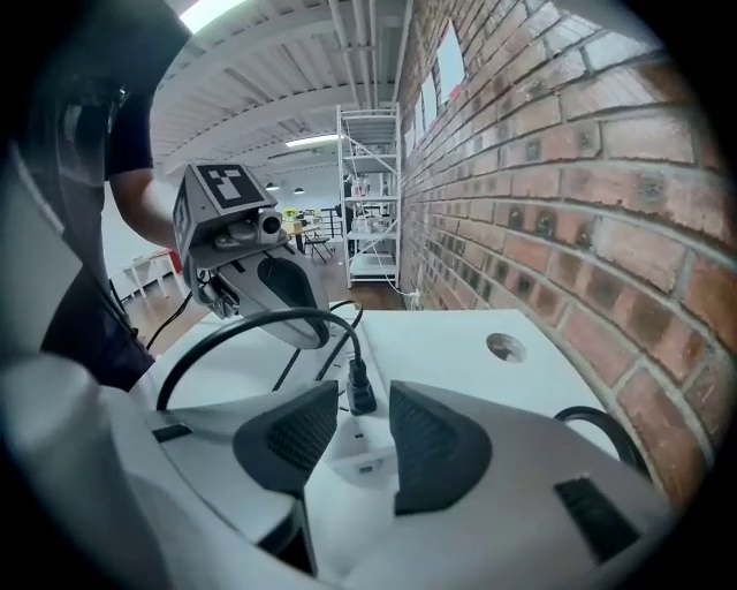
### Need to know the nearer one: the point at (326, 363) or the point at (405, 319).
point at (326, 363)

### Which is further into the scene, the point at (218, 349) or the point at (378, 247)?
point at (378, 247)

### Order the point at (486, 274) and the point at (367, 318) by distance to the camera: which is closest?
point at (367, 318)

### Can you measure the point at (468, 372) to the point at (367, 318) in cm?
15.6

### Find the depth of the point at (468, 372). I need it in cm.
16.6

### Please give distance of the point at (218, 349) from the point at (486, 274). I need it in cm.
55.6

